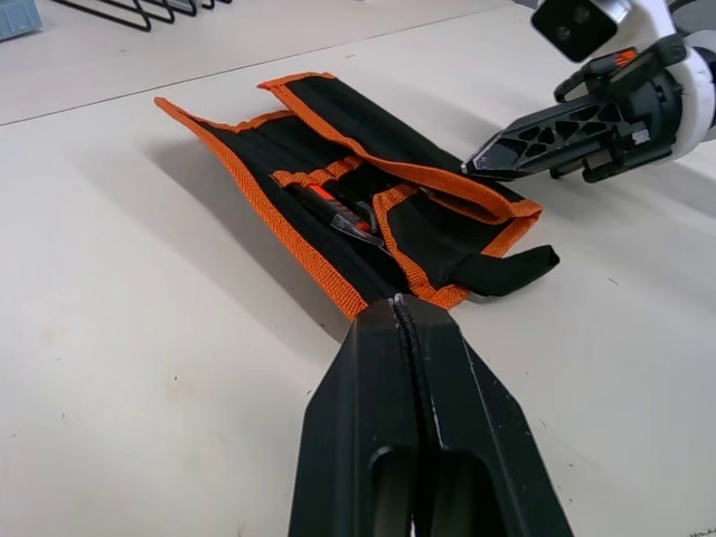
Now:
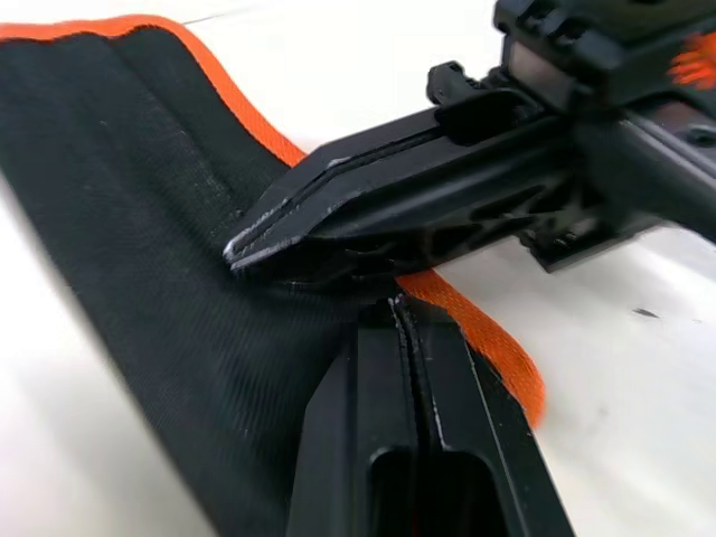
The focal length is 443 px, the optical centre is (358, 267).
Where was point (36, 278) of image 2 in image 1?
[177, 186]
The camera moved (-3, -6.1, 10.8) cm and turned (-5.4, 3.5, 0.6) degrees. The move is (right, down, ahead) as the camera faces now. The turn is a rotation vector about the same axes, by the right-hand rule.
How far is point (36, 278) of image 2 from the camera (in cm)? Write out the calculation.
In image 1: (177, 186)
Lens distortion: small
Without the rotation = (177, 186) rotated by (5.4, -3.5, -0.6) degrees = (139, 141)
Parallax in y = 141 - 278 = -137 px
Pixels from centre = 141 - 267 = -126 px
Depth = (focal length * move down - pixels from centre * move ahead) / parallax = (443 * (-6.1) - (-126) * 10.8) / (-137) = (-2702.3 - (-1360.8)) / (-137) = -1341.5 / (-137) = 9.8 cm
